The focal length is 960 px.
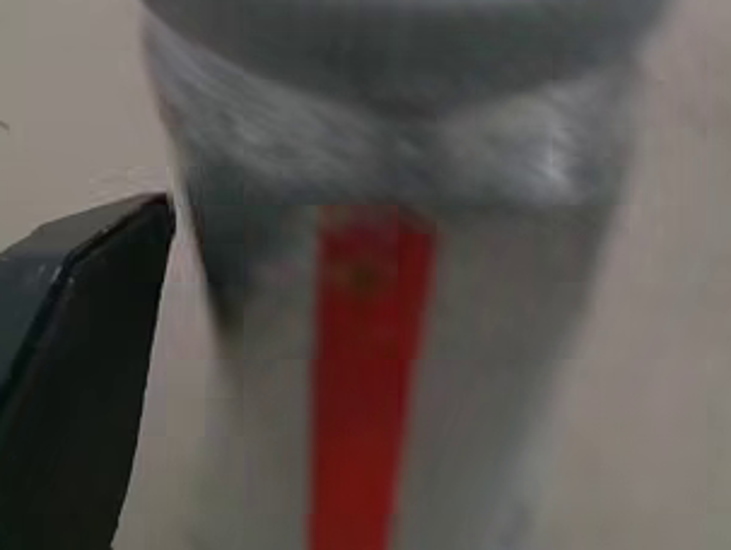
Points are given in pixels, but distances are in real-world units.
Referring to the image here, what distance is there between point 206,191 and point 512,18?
1.24 inches

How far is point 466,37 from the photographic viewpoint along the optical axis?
0.220ft

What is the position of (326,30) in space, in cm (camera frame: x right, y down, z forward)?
(-0.3, -1.8, 6.7)

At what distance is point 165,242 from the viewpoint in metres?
0.105

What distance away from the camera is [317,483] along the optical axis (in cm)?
11.0

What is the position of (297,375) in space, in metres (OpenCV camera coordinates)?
(-0.007, 0.010, 0.096)

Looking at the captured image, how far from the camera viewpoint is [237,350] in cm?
9.9

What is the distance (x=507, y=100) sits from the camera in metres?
0.073

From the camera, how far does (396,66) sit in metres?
0.068

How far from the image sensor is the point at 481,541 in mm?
137

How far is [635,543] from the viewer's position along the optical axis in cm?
14.6

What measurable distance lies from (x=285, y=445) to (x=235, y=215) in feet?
0.112

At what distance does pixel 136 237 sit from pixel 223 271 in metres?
0.010

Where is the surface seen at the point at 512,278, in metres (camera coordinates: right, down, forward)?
(0.014, 0.000, 0.091)

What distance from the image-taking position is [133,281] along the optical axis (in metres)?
0.093

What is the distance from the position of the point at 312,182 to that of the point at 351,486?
0.045 metres

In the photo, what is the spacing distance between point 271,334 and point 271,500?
3.2 cm
